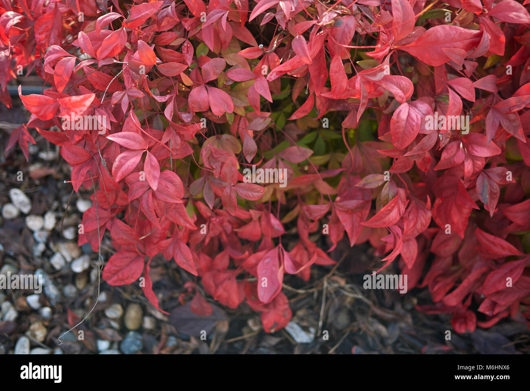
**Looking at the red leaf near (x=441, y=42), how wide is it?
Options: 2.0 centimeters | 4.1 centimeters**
2.0 centimeters

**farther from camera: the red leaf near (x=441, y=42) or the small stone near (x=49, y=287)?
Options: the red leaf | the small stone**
the small stone

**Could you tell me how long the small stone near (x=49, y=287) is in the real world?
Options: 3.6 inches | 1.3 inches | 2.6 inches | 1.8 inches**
1.3 inches

